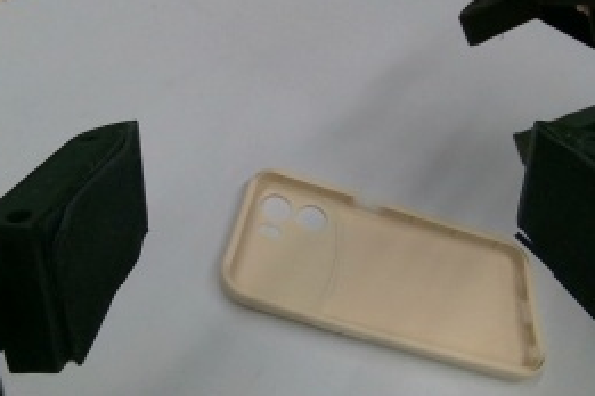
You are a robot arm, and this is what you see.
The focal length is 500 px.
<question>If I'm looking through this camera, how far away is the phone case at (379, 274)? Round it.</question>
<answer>27 cm</answer>
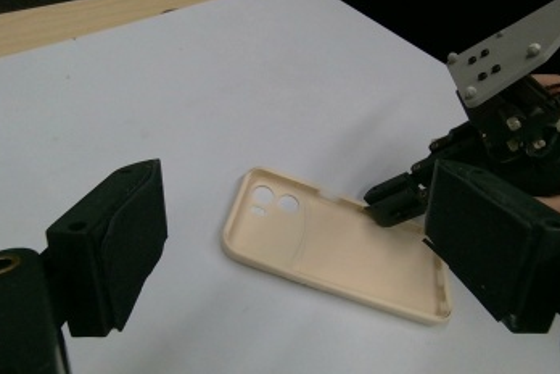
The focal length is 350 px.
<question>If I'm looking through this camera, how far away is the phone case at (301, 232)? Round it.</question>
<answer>26 cm</answer>
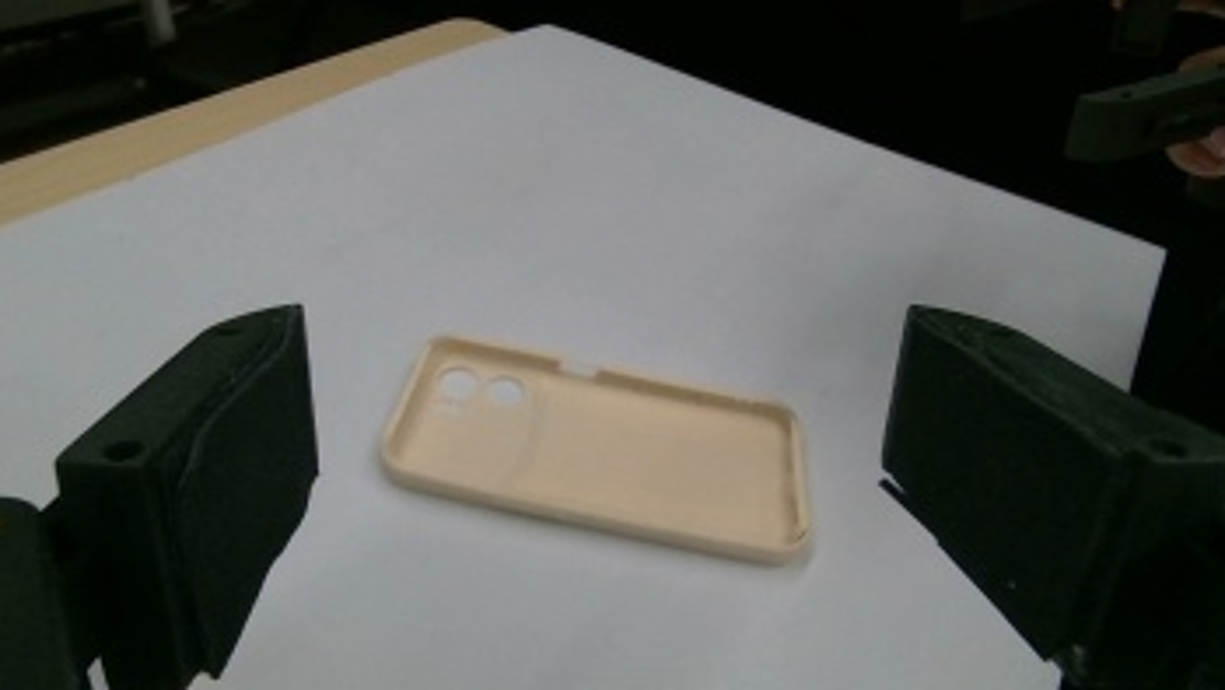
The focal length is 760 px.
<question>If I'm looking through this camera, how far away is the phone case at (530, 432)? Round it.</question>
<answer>32 cm</answer>
